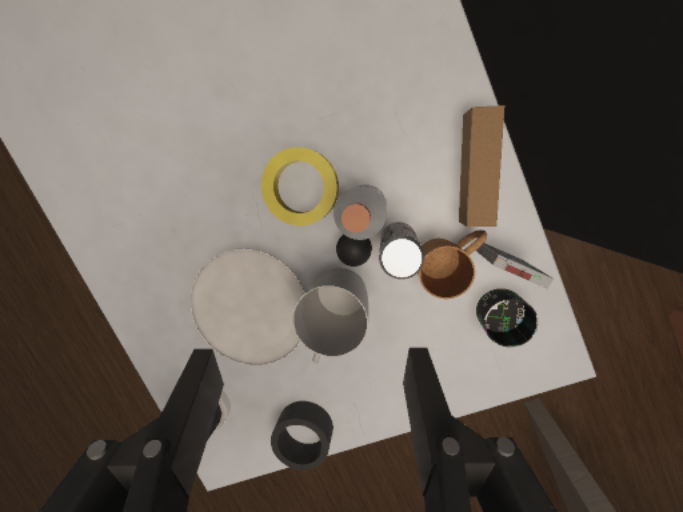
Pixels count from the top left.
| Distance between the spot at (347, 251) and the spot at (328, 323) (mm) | 123 millimetres |
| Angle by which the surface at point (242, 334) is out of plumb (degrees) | 90° |
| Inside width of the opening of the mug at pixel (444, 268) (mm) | 67 millimetres |
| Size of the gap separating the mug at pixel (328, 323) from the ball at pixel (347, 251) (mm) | 10 millimetres |
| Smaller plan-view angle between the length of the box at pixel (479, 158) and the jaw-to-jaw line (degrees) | 88° |
